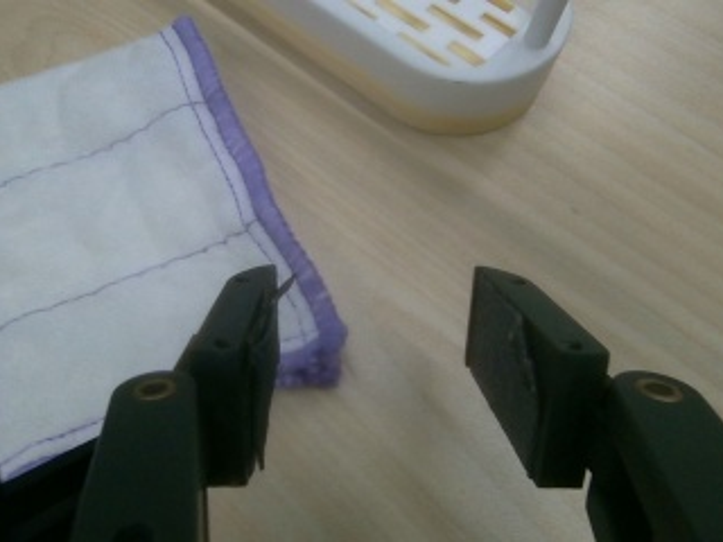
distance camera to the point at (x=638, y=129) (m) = 0.17
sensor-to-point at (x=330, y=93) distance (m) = 0.17
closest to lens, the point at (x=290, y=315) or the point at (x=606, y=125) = point at (x=290, y=315)
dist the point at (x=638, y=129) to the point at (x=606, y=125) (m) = 0.01
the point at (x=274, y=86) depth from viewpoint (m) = 0.17
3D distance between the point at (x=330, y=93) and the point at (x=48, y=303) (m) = 0.11
